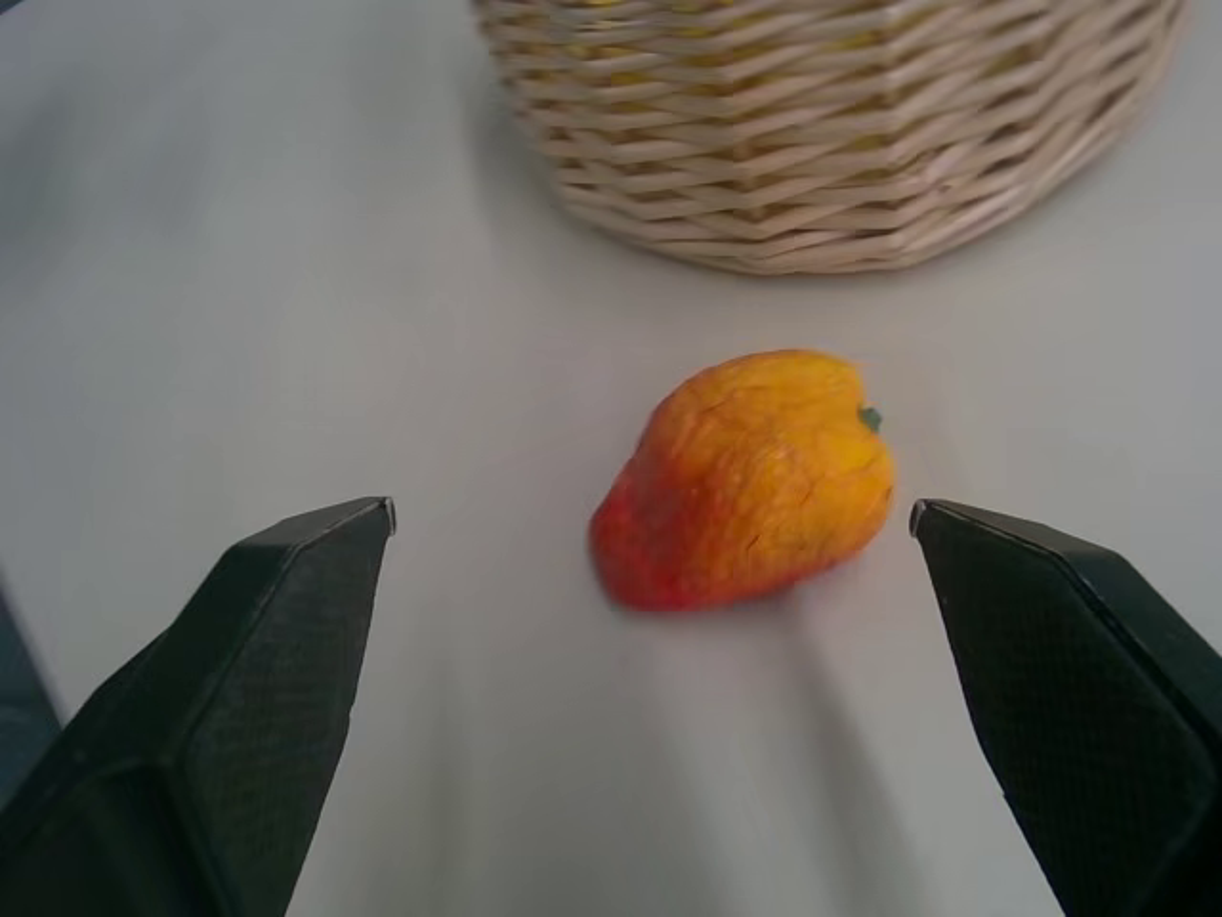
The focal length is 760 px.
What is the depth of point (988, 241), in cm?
21.3
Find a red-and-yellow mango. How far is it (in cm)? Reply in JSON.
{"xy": [743, 478], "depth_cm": 14.6}
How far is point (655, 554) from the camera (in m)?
0.159
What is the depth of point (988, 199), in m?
0.192
